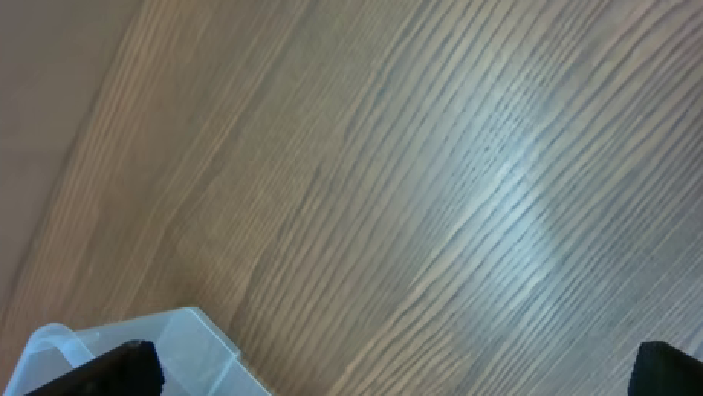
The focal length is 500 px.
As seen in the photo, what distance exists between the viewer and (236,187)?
1.488 ft

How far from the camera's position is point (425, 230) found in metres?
0.376

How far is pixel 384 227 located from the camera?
15.41 inches

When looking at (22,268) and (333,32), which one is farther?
(22,268)

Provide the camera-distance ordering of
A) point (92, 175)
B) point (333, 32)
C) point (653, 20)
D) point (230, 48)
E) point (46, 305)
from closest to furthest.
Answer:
point (653, 20) → point (333, 32) → point (230, 48) → point (92, 175) → point (46, 305)

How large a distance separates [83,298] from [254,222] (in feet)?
0.815

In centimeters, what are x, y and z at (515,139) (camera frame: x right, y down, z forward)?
(11.6, -4.1, 34.1)

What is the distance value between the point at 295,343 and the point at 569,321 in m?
0.228

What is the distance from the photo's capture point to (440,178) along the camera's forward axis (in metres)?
0.367

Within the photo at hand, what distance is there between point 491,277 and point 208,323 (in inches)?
10.64

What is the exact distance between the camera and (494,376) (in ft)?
1.183

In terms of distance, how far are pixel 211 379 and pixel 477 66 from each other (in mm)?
366

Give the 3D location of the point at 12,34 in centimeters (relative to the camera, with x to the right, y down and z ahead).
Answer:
(-28.6, -13.9, 43.7)

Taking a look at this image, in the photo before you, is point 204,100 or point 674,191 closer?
point 674,191

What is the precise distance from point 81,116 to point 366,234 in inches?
13.43

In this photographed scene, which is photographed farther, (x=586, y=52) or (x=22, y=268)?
(x=22, y=268)

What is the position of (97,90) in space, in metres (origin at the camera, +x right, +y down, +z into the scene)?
(-0.260, -0.110, 0.525)

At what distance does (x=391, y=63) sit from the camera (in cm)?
37.8

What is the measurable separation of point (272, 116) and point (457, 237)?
18.8 centimetres

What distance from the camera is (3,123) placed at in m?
0.482

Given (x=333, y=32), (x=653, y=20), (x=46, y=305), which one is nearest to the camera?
(x=653, y=20)

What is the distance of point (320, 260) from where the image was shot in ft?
1.378

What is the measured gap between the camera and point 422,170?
14.70 inches
